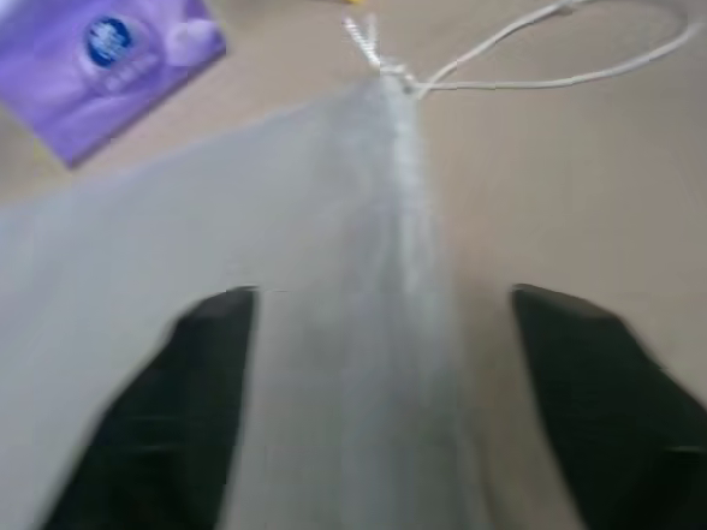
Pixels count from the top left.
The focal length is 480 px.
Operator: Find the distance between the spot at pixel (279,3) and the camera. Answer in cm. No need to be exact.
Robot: Estimated at 31 cm.
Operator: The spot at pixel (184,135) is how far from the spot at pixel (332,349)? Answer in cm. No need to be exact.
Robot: Straight line: 16 cm.
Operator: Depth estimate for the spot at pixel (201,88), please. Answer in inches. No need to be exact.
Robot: I'd say 11 in.
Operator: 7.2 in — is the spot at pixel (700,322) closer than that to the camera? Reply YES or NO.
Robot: YES.
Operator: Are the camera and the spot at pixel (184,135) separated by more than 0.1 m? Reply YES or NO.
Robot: YES.
